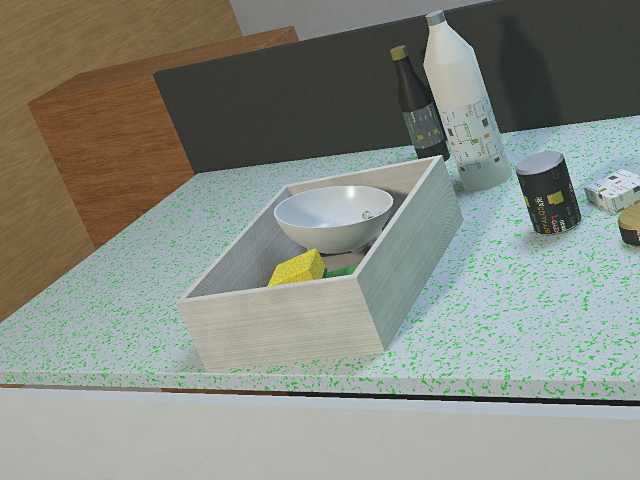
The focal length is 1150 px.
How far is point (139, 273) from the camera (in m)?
2.219
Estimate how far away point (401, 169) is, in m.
1.884
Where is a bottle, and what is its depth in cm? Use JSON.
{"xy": [418, 109], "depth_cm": 214.1}
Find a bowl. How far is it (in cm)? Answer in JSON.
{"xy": [334, 212], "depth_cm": 191.2}
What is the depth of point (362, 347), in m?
1.588
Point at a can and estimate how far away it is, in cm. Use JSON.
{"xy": [548, 193], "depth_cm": 169.3}
